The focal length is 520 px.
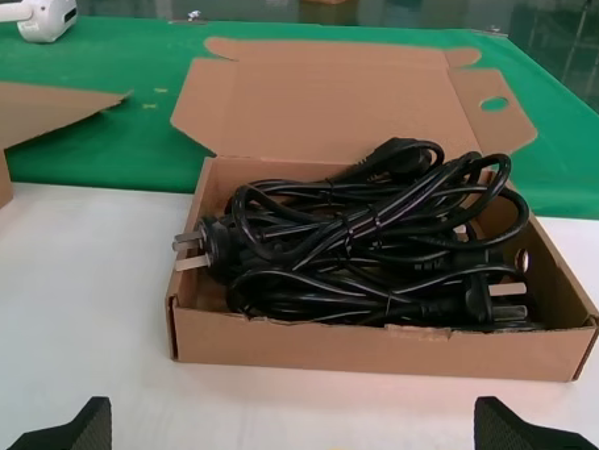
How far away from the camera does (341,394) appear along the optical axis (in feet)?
1.00

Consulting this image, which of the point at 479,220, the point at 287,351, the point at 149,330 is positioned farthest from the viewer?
the point at 479,220

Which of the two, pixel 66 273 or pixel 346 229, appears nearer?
pixel 346 229

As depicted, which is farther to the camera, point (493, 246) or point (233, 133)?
point (233, 133)

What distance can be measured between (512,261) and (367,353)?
6.13 inches

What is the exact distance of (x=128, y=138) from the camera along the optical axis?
0.53 meters

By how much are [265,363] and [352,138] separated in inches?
8.70

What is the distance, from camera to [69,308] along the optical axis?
1.139 ft

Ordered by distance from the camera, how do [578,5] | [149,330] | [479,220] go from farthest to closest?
[578,5]
[479,220]
[149,330]

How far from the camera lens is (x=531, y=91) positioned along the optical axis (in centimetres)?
68.2

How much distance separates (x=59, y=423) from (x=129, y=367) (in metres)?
0.05

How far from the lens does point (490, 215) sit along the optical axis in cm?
40.4

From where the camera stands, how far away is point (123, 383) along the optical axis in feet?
0.99

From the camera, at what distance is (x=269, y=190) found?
0.40m

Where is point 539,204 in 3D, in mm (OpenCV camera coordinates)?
(216, -19, 480)

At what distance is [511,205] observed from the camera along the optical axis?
38.4 centimetres

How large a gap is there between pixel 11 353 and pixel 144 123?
1.052 ft

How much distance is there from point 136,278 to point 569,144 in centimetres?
47.1

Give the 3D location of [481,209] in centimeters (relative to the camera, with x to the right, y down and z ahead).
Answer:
(11.5, -1.0, 33.7)

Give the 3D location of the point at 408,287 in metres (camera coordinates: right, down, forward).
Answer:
(0.067, 0.039, 0.327)

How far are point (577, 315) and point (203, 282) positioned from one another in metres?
0.23

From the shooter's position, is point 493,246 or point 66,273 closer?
point 493,246

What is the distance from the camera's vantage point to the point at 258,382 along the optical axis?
1.009 ft
